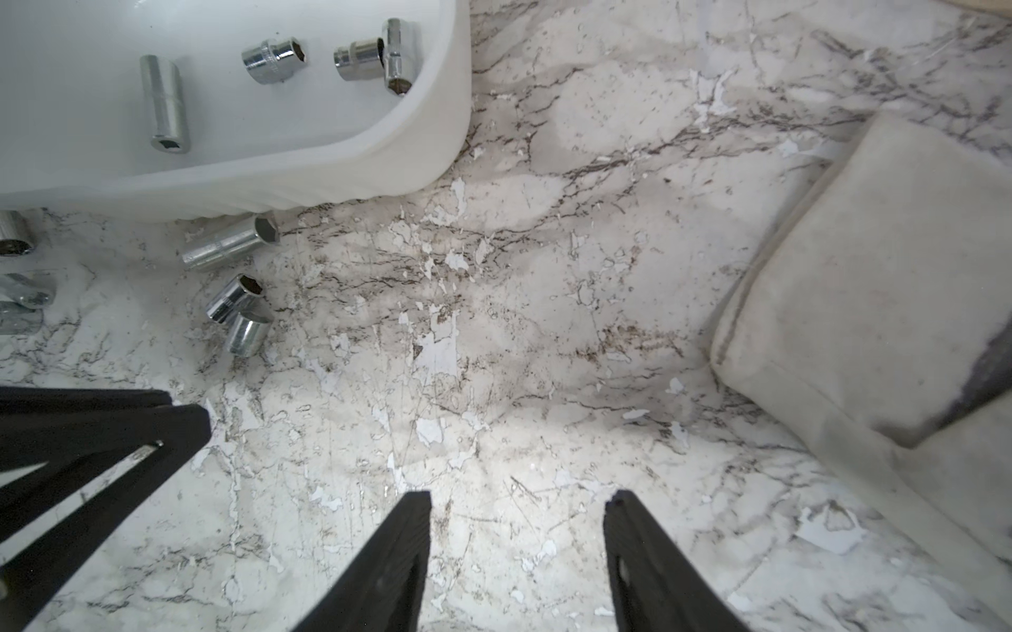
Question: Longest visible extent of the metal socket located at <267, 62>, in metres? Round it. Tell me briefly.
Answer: Roughly 0.03 m.

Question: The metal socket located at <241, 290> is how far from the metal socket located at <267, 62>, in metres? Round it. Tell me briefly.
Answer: Best guess: 0.12 m.

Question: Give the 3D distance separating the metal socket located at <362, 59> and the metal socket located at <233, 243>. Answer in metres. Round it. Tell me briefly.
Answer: Roughly 0.11 m in a straight line.

